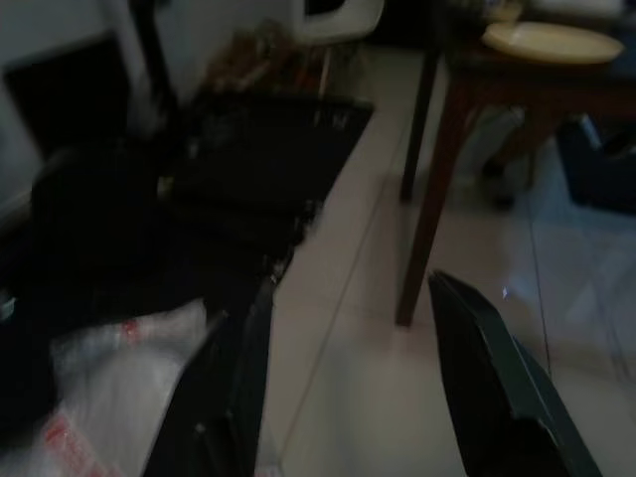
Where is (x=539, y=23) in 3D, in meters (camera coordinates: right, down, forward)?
(0.461, -0.459, 0.867)

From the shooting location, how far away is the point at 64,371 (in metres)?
0.84

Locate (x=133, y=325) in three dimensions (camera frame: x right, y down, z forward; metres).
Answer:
(-0.445, 0.204, 0.958)

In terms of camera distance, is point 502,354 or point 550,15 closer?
point 502,354

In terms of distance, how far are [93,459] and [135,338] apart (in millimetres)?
322

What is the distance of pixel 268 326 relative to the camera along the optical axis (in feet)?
0.34

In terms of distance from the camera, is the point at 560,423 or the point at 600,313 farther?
the point at 600,313

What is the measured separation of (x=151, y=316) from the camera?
1006 mm

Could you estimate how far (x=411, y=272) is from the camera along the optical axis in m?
0.93

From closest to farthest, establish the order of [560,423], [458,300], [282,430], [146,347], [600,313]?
[560,423] → [458,300] → [146,347] → [282,430] → [600,313]

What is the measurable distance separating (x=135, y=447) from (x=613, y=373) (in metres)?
1.05

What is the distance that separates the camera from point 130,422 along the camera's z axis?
0.62 meters

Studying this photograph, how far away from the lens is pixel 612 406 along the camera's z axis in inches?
36.46

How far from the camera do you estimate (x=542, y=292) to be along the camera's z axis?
3.817 feet

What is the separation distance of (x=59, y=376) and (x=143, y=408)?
1.144ft

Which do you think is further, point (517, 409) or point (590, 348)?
point (590, 348)

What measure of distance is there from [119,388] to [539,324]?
1.00 meters

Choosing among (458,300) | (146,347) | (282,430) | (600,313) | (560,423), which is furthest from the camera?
(600,313)

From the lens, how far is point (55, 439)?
2.068 ft

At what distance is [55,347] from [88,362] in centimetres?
12.3

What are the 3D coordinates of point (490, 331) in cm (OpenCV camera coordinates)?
(3.3, 1.8, 8.0)

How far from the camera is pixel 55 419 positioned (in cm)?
65.0

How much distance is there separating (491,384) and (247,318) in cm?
5.0
